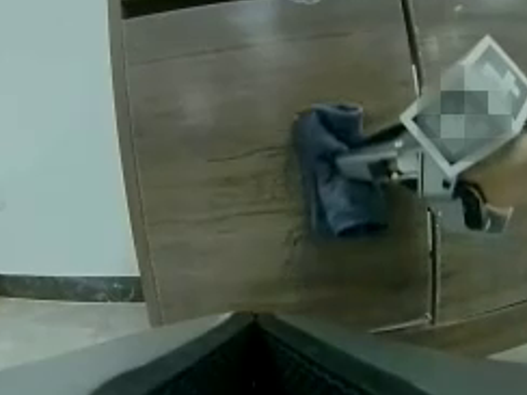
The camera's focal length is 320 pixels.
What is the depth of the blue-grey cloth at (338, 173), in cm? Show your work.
Real size ≈ 14.7 cm
Edges: (325, 103), (351, 237)
Size in pixels = sqrt((351 - 325)^2 + (237 - 103)^2) = 136 px
Depth = focal length * real size / size in pixels = 320 * 14.7 / 136 = 34.6 cm
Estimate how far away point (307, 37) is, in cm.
37.7
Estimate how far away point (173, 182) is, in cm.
38.9
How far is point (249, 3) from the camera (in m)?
0.38
